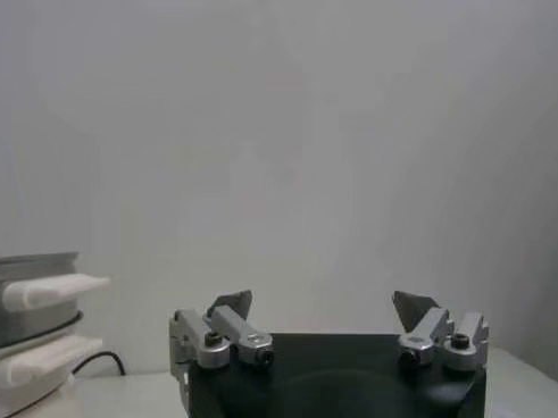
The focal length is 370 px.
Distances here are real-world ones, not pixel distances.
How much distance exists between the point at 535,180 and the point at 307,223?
415 mm

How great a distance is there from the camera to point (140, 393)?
1.891 ft

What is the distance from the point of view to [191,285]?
668 mm

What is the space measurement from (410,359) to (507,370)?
50.1 centimetres

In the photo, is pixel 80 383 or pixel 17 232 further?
pixel 17 232

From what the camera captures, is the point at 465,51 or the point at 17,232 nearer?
the point at 465,51

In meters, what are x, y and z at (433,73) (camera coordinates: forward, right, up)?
(0.651, 0.279, 0.245)

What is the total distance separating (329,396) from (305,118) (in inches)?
23.29

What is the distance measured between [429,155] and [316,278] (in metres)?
0.30

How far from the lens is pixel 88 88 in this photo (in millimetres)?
704

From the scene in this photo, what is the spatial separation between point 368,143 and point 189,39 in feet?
1.24

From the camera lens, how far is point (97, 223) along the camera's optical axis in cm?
69.3

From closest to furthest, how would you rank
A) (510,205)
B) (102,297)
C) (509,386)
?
(509,386) < (510,205) < (102,297)

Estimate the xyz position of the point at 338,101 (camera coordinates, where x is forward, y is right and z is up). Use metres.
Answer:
(0.663, 0.107, 0.193)

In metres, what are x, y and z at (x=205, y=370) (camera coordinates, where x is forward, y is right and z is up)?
(0.139, -0.027, -0.060)

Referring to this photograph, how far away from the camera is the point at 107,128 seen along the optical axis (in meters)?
0.70

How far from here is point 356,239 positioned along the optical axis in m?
0.65

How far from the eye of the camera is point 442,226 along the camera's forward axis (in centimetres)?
63.7

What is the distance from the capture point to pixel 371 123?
65.6 centimetres

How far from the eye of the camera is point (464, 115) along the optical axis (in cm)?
64.3

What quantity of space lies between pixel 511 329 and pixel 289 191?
0.46 meters

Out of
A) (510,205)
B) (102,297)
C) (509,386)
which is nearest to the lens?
(509,386)

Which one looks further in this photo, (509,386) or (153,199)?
(153,199)
